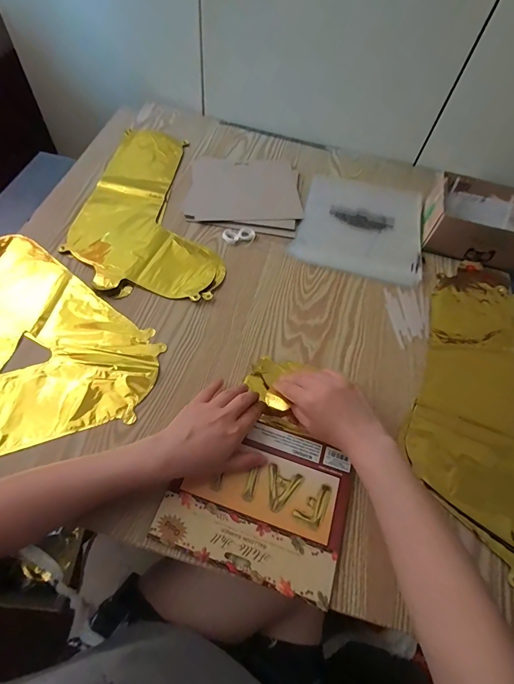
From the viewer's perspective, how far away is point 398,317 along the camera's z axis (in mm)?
536

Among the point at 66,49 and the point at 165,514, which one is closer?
the point at 165,514

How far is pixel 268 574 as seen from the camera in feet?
1.092

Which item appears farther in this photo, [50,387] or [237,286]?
[237,286]

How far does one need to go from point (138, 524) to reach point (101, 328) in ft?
0.864

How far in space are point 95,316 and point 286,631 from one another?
489mm

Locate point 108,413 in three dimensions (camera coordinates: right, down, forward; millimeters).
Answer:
(-184, 88, 410)

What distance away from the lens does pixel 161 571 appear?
44.5 centimetres

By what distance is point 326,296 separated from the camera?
21.56 inches

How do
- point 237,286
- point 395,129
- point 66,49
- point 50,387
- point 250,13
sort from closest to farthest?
point 50,387
point 237,286
point 250,13
point 395,129
point 66,49

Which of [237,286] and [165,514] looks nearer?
[165,514]

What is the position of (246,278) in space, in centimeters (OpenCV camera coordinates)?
(-1.8, -9.7, 54.6)

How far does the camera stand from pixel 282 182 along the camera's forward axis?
0.665 meters

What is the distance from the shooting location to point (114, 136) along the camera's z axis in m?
0.696

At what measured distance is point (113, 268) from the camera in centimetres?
51.9

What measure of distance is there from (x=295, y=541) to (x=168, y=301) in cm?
35.7

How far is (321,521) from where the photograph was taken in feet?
1.199

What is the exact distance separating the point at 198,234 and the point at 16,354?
1.088ft

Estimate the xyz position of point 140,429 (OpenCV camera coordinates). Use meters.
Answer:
(-0.142, 0.108, 0.406)

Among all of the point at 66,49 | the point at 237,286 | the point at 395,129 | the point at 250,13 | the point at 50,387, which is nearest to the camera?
the point at 50,387

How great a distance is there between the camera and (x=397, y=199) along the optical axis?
0.686 meters

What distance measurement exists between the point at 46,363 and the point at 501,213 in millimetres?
753

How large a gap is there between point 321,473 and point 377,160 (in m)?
0.687
